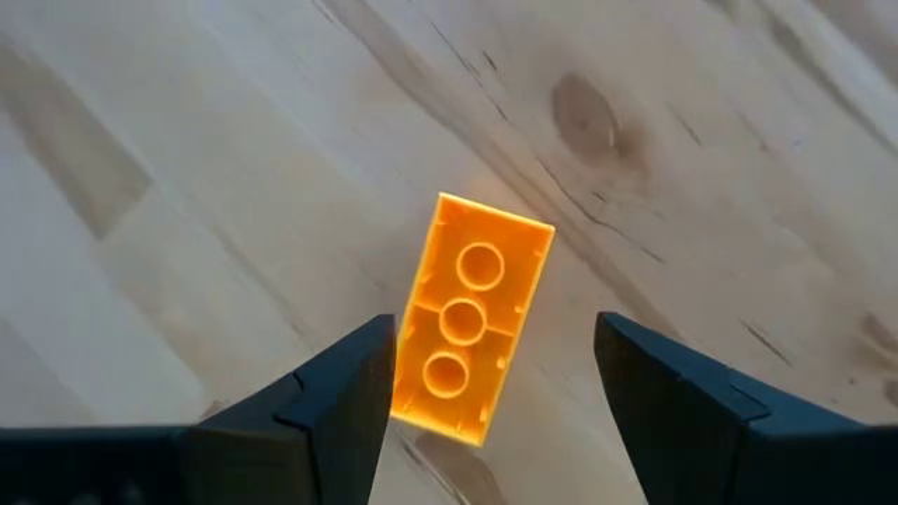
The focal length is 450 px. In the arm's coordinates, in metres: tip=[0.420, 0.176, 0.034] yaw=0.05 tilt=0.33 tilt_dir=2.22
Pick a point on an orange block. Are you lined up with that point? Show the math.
Orange block: at (467, 321)
Spot straight below the gripper: (504, 319)
Error right in the picture: about -0.010 m
Error up in the picture: about -0.001 m
Picture right, in the arm's axes = (cos(yaw), sin(yaw)) = (cos(0.05), sin(0.05)) = (0.999, 0.050)
Picture up, in the arm's axes = (-sin(yaw), cos(yaw)) = (-0.050, 0.999)
Move = error right * picture right + error up * picture up = -0.010 * (0.999, 0.050) + (-0.001) * (-0.050, 0.999) = (-0.010, -0.001) m
New position = tip + move = (0.420, 0.176) + (-0.010, -0.001) = (0.410, 0.175) m
Distance to move = sqrt((-0.010)^2 + (-0.001)^2) = 0.010 m
Lined up (within 0.02 m)? 0.010 < 0.02, so yes
